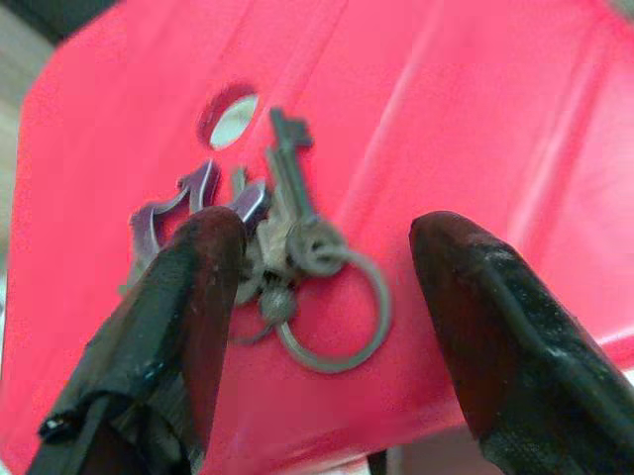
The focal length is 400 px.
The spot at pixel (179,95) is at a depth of 0.182 m.
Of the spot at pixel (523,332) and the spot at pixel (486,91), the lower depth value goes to the spot at pixel (523,332).
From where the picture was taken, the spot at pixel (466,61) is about 0.122 m away.
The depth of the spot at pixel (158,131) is 0.178 m.
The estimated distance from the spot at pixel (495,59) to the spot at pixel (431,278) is 0.073 m.
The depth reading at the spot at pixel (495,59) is 0.119 m.
